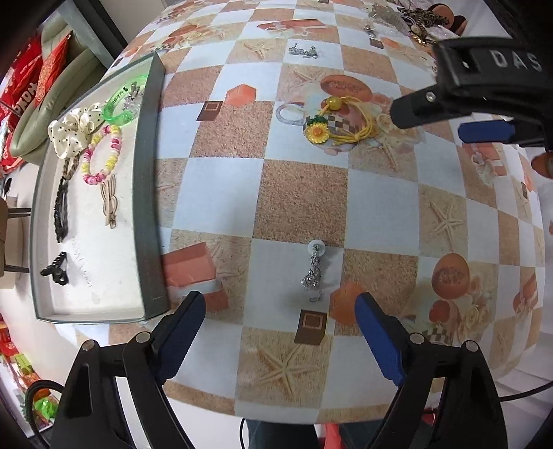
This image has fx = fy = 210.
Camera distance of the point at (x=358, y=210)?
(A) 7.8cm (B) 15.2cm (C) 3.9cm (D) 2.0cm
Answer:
B
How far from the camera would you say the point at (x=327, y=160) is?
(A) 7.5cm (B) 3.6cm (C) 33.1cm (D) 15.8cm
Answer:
D
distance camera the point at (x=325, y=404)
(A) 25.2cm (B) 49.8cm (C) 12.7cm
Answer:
C
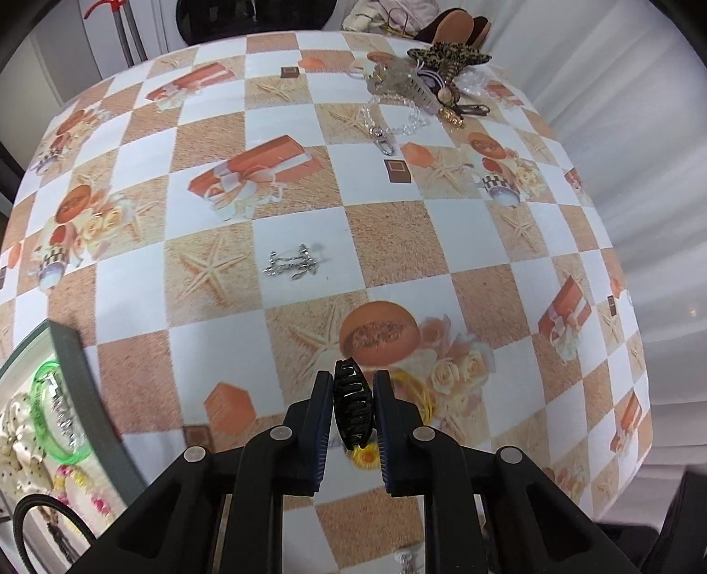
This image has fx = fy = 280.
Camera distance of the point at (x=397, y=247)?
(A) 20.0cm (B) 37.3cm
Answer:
A
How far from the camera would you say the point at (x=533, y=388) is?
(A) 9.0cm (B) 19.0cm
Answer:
B
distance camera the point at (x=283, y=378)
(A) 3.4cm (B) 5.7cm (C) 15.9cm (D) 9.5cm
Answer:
C
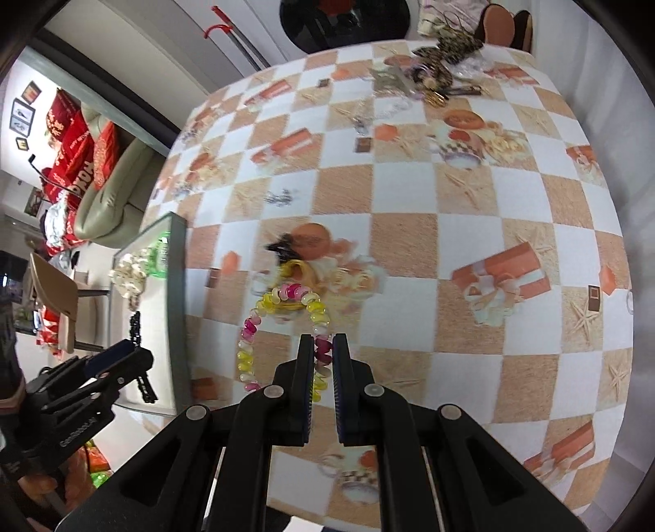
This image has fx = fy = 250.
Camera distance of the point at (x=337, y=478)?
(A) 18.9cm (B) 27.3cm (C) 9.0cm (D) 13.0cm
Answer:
A
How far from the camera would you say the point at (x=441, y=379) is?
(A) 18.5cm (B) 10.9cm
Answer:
A
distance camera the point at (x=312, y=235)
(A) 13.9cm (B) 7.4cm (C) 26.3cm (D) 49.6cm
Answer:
C
